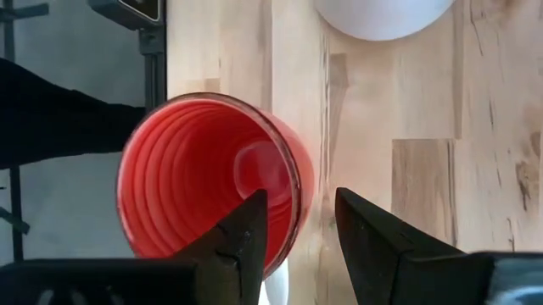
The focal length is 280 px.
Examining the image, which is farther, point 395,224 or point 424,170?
point 424,170

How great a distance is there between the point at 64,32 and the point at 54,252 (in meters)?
1.028

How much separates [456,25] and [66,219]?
1.602 m

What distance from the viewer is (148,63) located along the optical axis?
0.240 m

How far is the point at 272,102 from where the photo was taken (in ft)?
0.706

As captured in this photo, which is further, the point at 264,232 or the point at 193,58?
the point at 193,58

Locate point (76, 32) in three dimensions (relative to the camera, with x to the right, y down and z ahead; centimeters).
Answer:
(-88.6, -52.9, 119.3)

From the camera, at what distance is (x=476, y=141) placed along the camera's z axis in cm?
18.2

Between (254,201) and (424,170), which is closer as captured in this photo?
(254,201)

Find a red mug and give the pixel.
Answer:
(213, 179)

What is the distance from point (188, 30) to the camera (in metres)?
0.231

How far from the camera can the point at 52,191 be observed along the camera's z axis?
1286mm

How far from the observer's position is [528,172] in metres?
0.175

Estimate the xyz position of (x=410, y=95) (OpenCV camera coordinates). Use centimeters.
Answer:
(9.3, -4.0, 19.1)

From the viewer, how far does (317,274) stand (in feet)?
0.689

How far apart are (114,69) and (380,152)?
1263 mm

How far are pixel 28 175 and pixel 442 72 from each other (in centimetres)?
176.1

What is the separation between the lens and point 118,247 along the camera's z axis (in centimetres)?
119.7
